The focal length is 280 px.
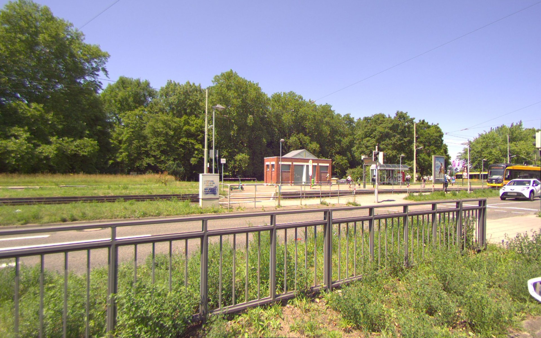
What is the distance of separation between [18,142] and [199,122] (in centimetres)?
2589

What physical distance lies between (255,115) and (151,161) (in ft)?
85.3

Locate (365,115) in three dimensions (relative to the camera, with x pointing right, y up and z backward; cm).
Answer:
(2267, 1308, -6784)

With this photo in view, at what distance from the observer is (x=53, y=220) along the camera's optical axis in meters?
8.29

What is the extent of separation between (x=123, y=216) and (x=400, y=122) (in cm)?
6220

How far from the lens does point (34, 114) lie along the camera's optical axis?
33396mm

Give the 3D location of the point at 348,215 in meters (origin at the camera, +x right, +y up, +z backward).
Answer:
(2.87, -1.62, -10.46)

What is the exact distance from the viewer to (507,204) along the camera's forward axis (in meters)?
14.4

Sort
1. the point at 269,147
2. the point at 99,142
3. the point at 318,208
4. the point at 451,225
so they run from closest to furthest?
1. the point at 451,225
2. the point at 318,208
3. the point at 99,142
4. the point at 269,147

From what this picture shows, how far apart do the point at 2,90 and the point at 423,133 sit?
75.6 metres

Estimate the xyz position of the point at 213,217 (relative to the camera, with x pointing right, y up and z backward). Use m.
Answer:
(-2.13, -1.63, -10.08)

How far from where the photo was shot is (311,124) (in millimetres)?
68972

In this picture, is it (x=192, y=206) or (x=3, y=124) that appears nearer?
(x=192, y=206)

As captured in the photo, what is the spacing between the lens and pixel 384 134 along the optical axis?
63.8 metres

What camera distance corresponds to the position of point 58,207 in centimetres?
912

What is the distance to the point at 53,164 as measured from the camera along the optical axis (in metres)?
34.4

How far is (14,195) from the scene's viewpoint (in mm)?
14921

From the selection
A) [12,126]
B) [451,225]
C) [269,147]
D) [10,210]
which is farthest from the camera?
[269,147]

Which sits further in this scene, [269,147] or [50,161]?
[269,147]

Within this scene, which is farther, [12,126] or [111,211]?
[12,126]

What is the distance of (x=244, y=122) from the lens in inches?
2239

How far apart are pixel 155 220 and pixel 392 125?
61.4 metres

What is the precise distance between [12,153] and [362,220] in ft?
123
